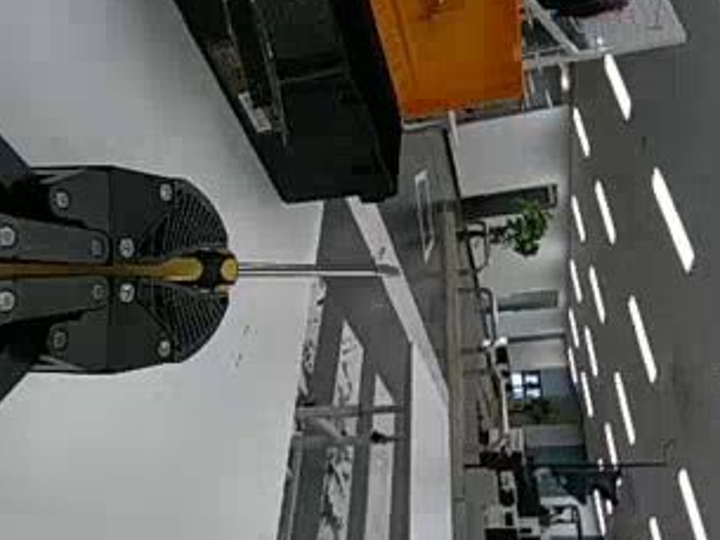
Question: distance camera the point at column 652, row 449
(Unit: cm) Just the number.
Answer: 680

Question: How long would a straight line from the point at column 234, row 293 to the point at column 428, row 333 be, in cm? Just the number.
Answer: 580

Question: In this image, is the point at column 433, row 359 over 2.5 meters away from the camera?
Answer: yes

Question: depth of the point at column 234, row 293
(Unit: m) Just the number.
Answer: 0.53

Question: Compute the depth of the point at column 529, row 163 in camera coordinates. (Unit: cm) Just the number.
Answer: 992

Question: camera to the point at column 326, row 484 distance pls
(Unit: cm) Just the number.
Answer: 260

